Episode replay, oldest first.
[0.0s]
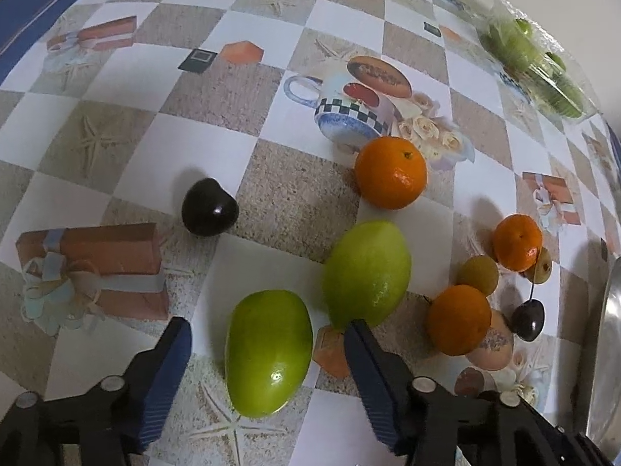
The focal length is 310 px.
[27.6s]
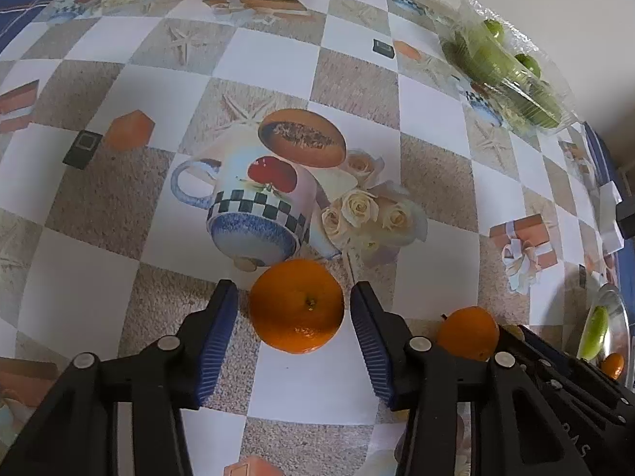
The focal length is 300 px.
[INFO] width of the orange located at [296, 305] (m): 0.038
